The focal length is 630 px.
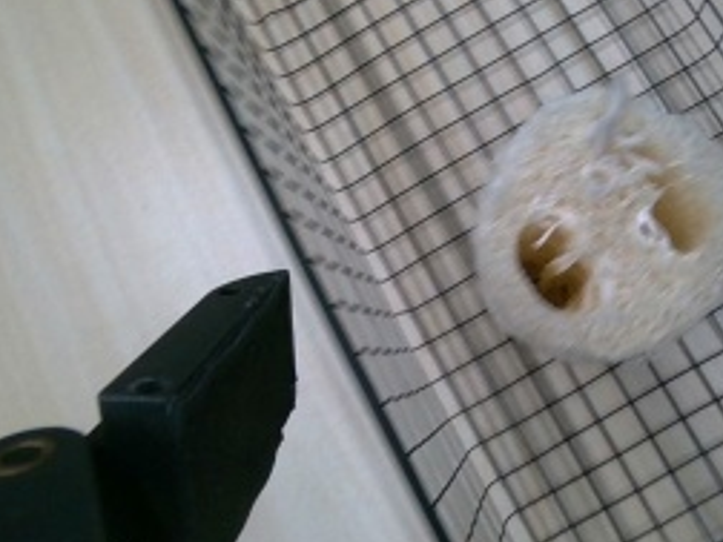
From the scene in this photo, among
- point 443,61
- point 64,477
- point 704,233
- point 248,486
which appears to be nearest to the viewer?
point 64,477

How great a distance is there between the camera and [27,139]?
0.918ft

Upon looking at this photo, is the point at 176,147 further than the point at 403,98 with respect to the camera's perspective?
Yes

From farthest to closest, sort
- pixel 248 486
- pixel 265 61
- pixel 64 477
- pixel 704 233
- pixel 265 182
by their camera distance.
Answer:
1. pixel 265 61
2. pixel 265 182
3. pixel 704 233
4. pixel 248 486
5. pixel 64 477

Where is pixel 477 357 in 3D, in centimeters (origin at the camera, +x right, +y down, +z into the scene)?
(4.1, 3.0, 21.7)

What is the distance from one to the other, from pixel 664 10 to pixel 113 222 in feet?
0.744

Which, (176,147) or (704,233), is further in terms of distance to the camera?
(176,147)

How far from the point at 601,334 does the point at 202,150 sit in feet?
0.585

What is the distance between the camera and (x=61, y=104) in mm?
277

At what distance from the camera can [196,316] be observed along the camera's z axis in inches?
3.46

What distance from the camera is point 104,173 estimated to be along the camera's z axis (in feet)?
0.880

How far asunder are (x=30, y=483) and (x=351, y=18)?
0.219 metres

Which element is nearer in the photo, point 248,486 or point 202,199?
point 248,486

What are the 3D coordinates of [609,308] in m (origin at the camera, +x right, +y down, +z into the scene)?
(0.057, 0.009, 0.137)

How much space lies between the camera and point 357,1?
0.806ft

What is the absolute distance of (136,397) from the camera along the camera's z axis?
0.222ft

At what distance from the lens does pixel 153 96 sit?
0.874ft

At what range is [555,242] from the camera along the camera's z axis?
5.58 inches

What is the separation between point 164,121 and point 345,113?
0.246 ft

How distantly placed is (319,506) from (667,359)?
0.436ft

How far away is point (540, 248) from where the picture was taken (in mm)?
144

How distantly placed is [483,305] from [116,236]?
14.8cm

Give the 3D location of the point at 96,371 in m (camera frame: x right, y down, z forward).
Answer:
(-0.100, 0.038, 0.259)
